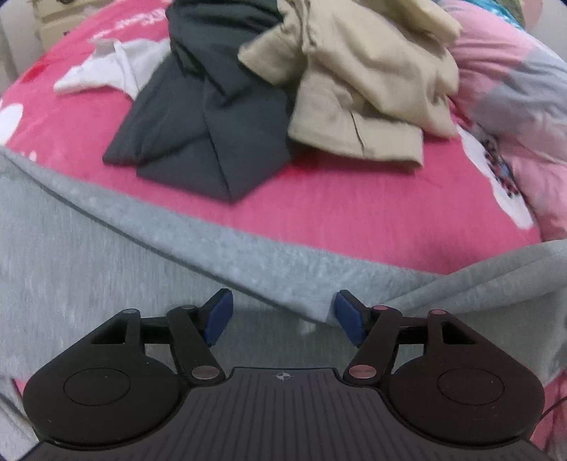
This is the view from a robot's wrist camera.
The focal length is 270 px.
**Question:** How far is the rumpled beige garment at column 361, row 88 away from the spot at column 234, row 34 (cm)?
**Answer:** Approximately 13.2 cm

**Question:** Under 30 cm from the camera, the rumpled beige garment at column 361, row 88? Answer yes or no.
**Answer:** Yes

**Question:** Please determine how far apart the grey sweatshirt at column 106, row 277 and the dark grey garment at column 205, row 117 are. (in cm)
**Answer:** Approximately 15.0 cm

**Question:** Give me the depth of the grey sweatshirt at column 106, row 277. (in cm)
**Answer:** Approximately 15.1 cm

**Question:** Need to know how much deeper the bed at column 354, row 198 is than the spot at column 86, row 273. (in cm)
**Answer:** Approximately 8.0 cm

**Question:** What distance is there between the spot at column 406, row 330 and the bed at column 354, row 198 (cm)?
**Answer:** Approximately 15.6 cm

